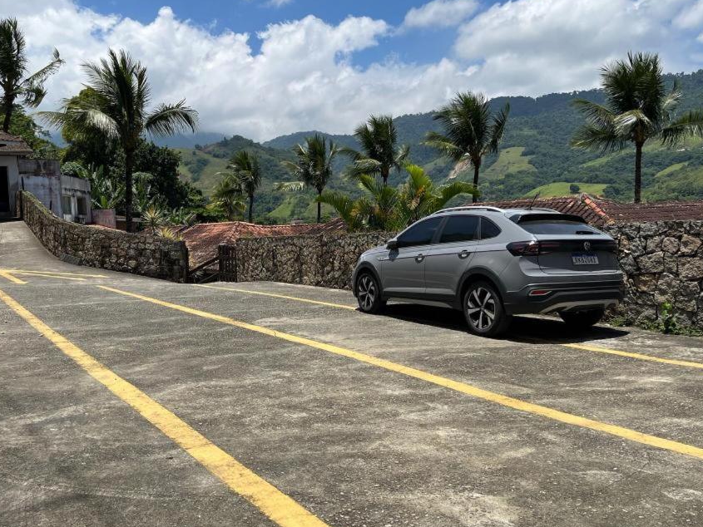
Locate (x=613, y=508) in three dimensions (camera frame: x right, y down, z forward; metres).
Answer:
(1.22, 1.14, 2.97)

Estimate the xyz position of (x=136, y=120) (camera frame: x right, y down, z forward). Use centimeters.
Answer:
(-979, -651, 2849)

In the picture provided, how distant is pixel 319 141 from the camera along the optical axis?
52932 mm

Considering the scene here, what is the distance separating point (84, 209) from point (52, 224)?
18008 mm

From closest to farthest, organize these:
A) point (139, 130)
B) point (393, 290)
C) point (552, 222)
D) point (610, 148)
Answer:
point (552, 222) → point (393, 290) → point (139, 130) → point (610, 148)

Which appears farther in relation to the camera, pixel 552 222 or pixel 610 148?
pixel 610 148

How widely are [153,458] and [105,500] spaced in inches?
22.3

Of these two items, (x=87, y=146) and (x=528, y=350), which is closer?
(x=528, y=350)

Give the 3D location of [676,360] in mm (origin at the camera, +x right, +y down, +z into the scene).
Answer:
(3257, 968, 6315)

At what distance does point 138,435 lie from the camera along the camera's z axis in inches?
160

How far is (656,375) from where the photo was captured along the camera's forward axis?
5664mm

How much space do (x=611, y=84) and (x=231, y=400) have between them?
106 feet

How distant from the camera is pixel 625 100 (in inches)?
1261

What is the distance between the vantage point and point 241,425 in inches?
170

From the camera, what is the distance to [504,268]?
24.3 ft

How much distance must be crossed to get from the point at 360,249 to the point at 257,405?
9.52 meters

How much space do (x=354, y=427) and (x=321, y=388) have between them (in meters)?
1.07

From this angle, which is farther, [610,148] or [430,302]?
[610,148]

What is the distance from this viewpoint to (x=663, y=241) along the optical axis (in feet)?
27.0

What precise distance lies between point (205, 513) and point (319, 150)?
51842mm

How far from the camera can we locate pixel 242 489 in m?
3.23

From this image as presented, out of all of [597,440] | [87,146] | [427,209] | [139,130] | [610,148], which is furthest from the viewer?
[87,146]

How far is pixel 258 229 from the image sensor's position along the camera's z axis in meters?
35.4
